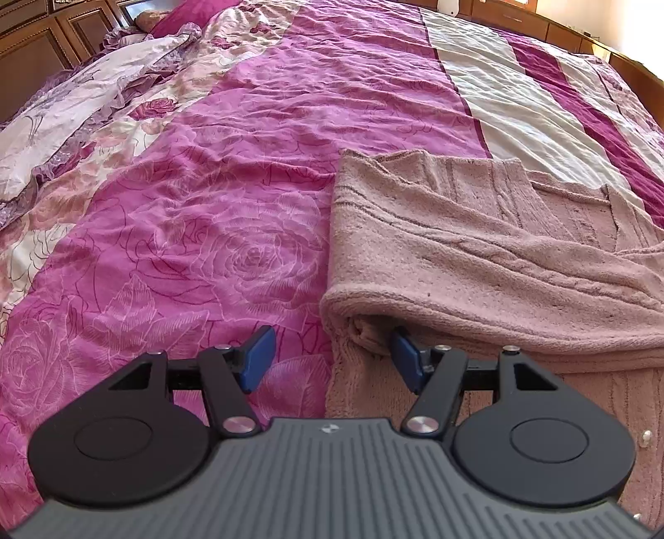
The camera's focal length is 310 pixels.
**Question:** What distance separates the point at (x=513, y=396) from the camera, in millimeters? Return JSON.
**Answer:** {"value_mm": 63}

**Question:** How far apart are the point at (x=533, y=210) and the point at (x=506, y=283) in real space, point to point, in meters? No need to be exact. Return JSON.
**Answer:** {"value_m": 0.13}

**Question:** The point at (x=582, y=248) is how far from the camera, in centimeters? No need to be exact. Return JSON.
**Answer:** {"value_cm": 20}

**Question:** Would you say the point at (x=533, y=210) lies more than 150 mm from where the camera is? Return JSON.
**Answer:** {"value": true}

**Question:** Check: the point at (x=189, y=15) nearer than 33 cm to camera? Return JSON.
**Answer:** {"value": false}

